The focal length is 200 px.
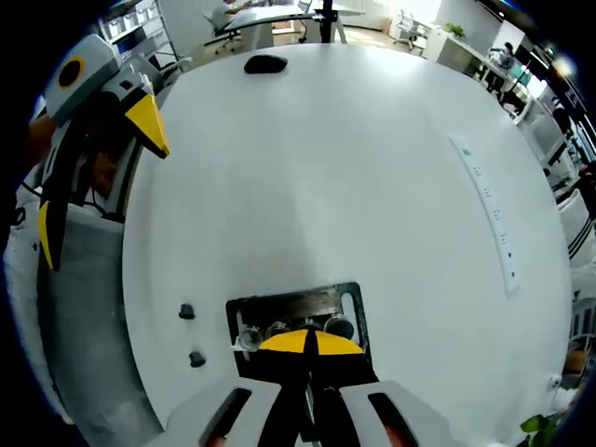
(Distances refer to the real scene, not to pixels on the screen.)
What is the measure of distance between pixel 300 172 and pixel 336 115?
0.12 metres

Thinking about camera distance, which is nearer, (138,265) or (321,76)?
(138,265)

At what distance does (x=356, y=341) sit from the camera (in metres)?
0.17

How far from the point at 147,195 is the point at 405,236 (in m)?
0.36

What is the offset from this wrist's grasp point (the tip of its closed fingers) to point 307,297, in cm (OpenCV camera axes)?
(-0.4, -1.6, 2.1)

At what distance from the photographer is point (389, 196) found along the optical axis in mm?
219

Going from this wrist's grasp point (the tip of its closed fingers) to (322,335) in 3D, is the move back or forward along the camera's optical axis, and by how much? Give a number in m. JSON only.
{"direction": "back", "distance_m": 0.026}

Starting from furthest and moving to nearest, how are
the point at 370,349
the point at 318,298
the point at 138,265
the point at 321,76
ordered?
the point at 321,76 > the point at 138,265 > the point at 370,349 > the point at 318,298

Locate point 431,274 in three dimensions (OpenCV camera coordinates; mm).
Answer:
(143, 43, 194)

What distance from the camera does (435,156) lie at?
0.24m

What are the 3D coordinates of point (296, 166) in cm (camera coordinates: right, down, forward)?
(-1.3, -8.6, 22.9)

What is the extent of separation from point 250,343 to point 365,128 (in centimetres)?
29.9

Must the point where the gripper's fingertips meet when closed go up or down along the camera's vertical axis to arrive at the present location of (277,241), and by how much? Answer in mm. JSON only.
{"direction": "up", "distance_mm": 57}

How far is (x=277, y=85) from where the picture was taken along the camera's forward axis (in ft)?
0.93

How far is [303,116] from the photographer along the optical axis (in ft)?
0.84

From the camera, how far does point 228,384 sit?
51mm

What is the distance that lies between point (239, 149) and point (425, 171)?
258mm

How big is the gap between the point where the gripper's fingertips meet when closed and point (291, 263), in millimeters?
82

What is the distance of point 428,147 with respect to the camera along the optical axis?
0.809ft

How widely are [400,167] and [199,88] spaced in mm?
441

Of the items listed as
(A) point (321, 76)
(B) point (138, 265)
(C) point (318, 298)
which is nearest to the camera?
(C) point (318, 298)

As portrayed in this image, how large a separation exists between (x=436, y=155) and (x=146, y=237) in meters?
0.44

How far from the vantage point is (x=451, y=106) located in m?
0.29

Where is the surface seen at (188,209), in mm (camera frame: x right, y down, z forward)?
(-148, -34, 213)

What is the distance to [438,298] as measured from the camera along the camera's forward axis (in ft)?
0.61

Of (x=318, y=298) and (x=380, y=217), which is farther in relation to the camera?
(x=380, y=217)

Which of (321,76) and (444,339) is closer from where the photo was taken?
(444,339)
